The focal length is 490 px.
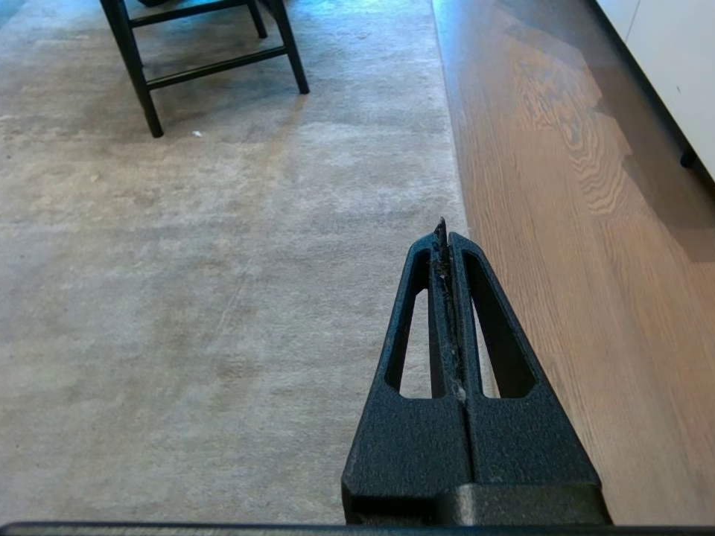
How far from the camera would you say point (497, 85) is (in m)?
1.32

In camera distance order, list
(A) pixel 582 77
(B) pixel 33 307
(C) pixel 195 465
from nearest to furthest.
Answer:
(C) pixel 195 465 → (B) pixel 33 307 → (A) pixel 582 77

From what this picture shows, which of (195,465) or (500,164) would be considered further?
(500,164)

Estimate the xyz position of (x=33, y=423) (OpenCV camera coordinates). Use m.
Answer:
(-0.523, 0.254, 0.824)

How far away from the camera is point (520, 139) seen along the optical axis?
1164mm

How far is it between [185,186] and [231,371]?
508 mm

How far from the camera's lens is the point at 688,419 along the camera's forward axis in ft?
2.32

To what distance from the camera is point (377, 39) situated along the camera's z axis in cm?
151.6

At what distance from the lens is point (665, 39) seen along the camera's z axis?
1.01m

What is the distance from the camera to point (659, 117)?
1185 millimetres

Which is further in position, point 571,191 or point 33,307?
point 571,191

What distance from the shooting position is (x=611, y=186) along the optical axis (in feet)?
3.41

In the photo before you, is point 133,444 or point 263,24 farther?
point 263,24

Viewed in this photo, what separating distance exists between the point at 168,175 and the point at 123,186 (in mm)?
103

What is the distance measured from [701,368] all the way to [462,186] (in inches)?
23.06

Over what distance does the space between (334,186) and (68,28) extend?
1234mm

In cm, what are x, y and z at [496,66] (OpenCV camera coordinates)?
(40.3, -58.5, 137.8)

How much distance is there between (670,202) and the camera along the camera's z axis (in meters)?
1.00

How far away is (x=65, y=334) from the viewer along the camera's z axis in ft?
3.03

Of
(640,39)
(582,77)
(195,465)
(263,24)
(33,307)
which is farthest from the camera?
(263,24)

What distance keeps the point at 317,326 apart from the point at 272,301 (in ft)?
0.35

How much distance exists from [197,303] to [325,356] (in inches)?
10.85

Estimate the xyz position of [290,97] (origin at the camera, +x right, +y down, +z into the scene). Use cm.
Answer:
(-18.2, -46.5, 134.8)
